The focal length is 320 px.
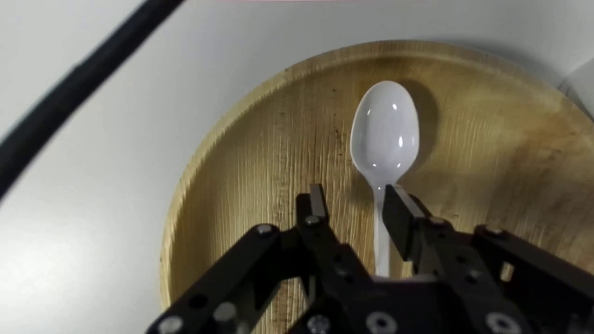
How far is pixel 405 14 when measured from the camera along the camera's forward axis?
193 mm

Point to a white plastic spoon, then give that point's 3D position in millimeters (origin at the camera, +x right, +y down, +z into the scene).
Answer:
[386, 130], at (53, -20, 178)

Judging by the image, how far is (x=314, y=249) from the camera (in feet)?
0.341

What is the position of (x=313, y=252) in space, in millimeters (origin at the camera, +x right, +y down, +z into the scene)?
(7, 28, 103)

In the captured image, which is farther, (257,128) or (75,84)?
(75,84)

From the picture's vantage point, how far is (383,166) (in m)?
0.180

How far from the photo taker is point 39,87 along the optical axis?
0.713 feet

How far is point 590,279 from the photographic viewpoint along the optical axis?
8.9 centimetres

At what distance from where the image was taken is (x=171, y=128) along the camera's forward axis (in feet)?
0.678

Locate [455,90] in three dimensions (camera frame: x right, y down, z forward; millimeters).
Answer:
(91, -42, 177)

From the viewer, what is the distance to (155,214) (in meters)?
0.206

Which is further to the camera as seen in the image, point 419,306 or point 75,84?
point 75,84

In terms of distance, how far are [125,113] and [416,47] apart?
182 mm

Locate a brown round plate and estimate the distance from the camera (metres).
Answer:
(250,185), 0.197 metres

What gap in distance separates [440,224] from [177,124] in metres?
0.164

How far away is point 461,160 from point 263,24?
147 millimetres

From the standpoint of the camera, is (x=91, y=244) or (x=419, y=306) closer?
(x=419, y=306)

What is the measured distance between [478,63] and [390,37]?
0.054 m

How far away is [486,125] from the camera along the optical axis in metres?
0.182
